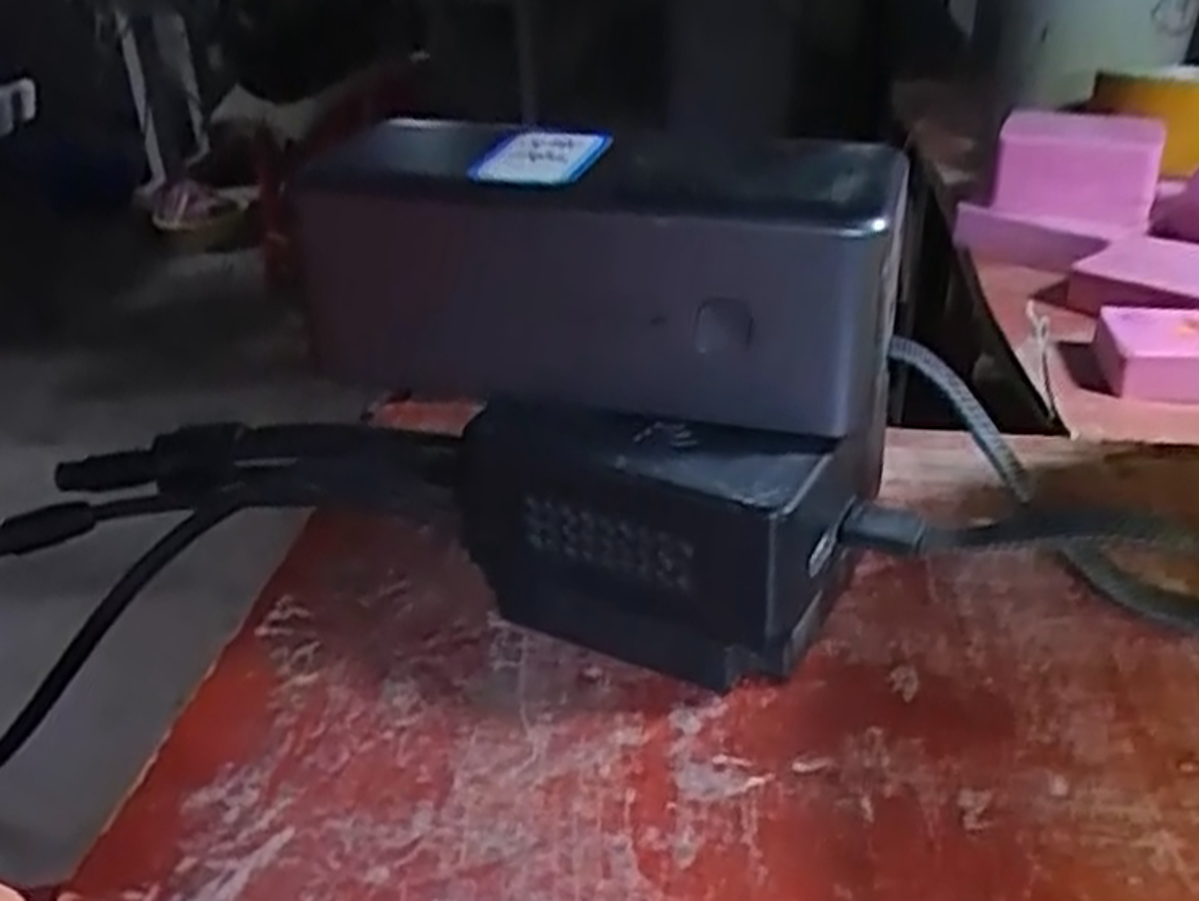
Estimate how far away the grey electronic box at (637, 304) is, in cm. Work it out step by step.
Opposite edges: (299, 257), (894, 316)
Actual size ≈ 13.0 cm
Size in the image = √((894 − 299)² + (316 − 257)²) = 598 px
Focal length ≈ 1160 px
Distance from the camera = focal length × actual size / size in the image = 1160 × 13.0 / 598 = 25.2 cm
